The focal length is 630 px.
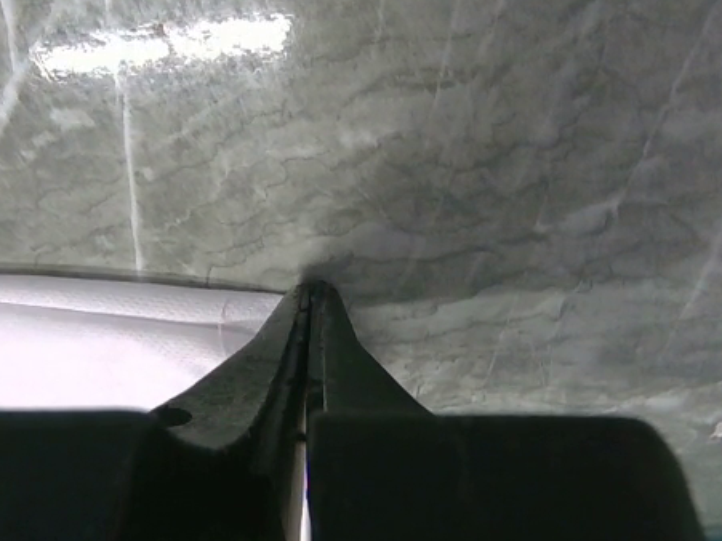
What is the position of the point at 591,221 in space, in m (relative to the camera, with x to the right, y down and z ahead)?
(0.046, -0.010, 0.128)

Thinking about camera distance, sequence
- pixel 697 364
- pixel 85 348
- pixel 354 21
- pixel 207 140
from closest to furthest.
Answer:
pixel 354 21, pixel 207 140, pixel 697 364, pixel 85 348

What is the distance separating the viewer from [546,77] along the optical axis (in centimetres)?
10.7

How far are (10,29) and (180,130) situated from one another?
0.04 meters

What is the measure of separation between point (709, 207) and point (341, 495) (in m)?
0.12

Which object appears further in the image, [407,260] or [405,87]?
[407,260]

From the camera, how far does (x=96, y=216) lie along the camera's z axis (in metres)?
0.14

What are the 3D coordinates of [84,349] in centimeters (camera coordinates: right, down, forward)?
(-8.0, 2.3, 17.9)

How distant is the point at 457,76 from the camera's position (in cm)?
10.9

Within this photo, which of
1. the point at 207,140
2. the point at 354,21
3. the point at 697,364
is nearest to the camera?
the point at 354,21

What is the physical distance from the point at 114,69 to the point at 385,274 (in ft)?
0.23

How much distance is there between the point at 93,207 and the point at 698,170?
0.12 m

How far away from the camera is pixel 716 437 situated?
0.567 ft

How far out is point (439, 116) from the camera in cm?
11.4

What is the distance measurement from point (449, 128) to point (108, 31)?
2.55 inches

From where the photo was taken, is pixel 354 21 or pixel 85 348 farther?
pixel 85 348

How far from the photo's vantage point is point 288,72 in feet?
0.37

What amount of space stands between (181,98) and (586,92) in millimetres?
74

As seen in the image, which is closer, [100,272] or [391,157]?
[391,157]

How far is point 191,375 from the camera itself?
7.12 inches

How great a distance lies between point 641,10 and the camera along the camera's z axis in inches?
3.84

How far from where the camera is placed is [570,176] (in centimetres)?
12.1

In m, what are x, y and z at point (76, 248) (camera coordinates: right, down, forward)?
(-0.069, -0.005, 0.149)
